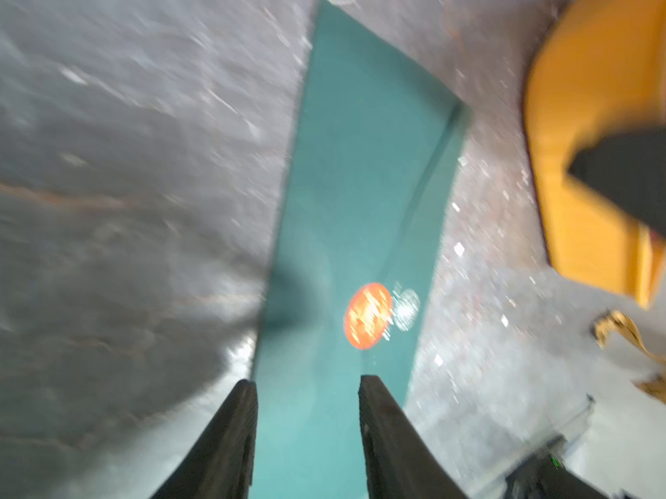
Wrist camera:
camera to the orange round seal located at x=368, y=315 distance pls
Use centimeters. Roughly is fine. 15
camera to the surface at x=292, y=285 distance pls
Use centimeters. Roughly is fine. 11
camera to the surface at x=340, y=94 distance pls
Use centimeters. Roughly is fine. 11
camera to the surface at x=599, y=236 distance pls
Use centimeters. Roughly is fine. 23
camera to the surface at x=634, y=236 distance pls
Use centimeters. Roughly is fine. 21
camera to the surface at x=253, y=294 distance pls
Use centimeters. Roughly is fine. 10
